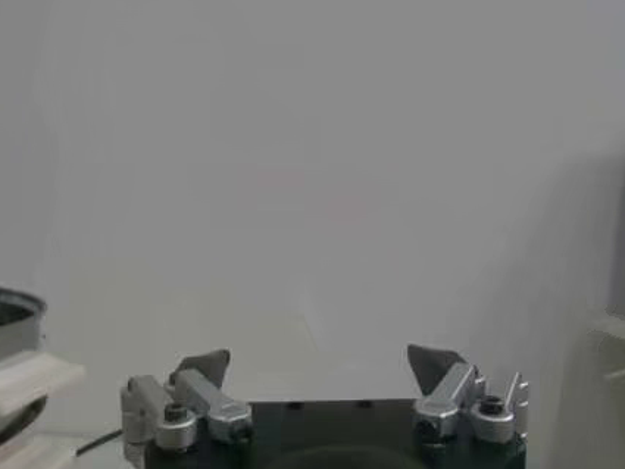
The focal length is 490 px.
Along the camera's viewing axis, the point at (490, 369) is 62 centimeters out.
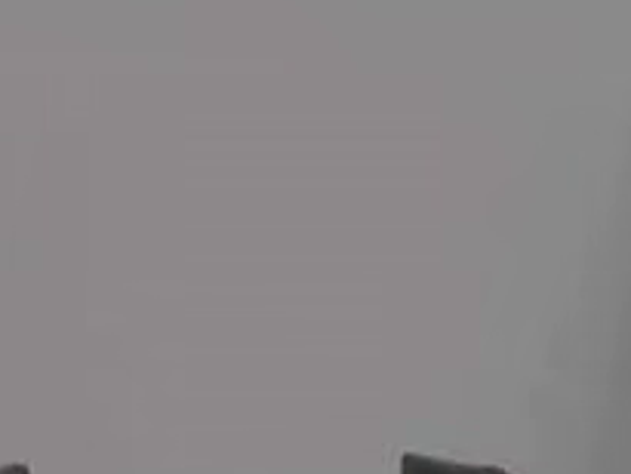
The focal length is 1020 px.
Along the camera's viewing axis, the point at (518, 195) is 68 centimeters out.
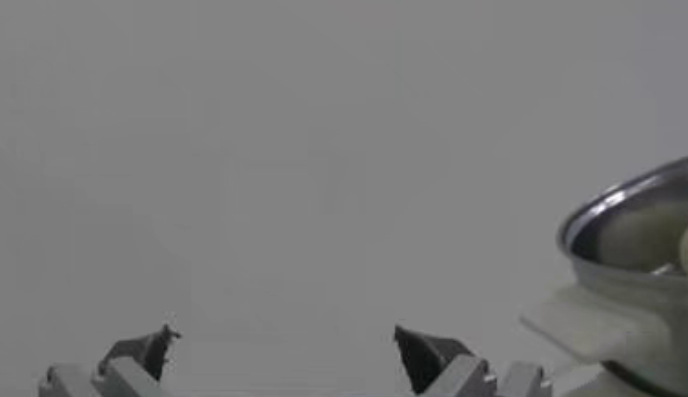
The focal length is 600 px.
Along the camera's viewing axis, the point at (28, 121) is 55 centimeters out.
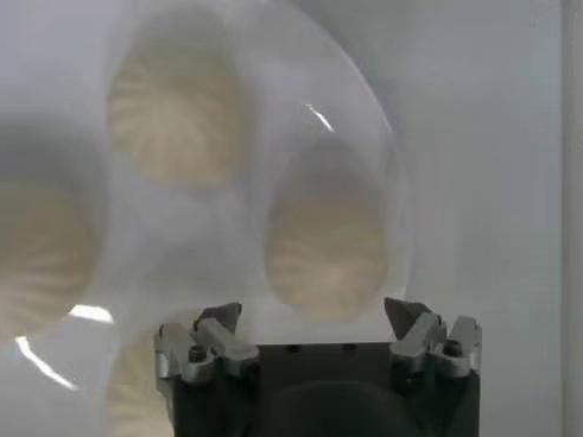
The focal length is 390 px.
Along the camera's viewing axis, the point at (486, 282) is 32 centimeters out.
